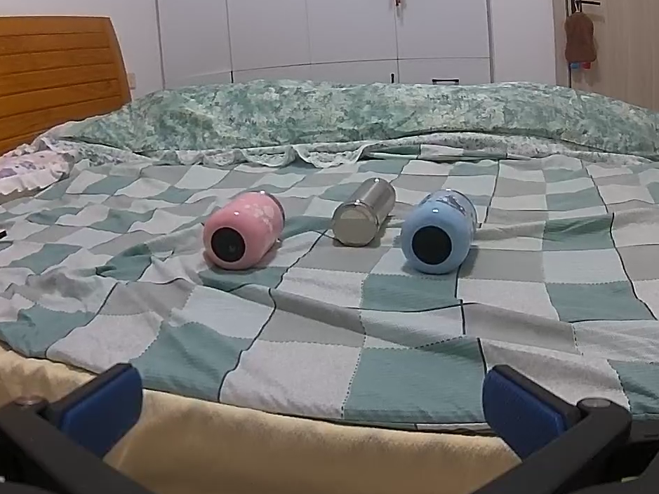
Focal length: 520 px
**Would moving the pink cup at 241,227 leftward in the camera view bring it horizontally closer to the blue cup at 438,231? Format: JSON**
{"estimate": "no"}

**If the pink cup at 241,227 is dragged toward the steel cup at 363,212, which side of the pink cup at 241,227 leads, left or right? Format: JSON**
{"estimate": "right"}

